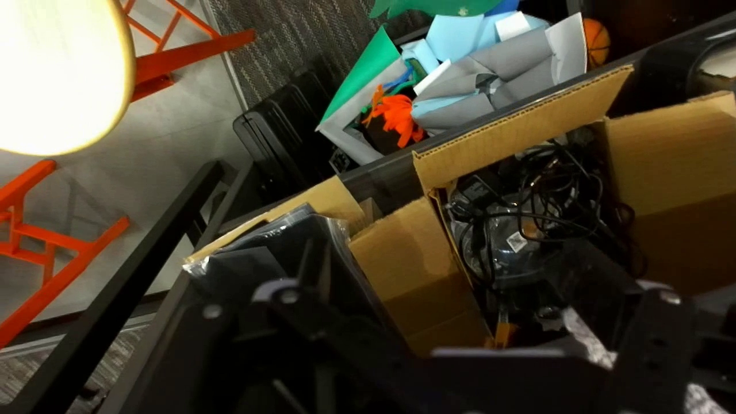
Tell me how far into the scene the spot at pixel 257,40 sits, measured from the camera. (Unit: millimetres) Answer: Estimated at 1228 millimetres.
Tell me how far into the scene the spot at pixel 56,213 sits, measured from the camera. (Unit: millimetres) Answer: Estimated at 1558 millimetres.
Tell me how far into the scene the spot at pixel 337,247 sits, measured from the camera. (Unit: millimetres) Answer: Estimated at 504 millimetres.
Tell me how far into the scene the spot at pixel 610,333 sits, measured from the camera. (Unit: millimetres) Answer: Estimated at 130 millimetres.
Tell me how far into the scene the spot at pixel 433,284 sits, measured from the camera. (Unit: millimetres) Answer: Estimated at 537 millimetres.
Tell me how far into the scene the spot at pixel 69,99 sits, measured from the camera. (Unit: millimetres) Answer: Estimated at 638 millimetres.
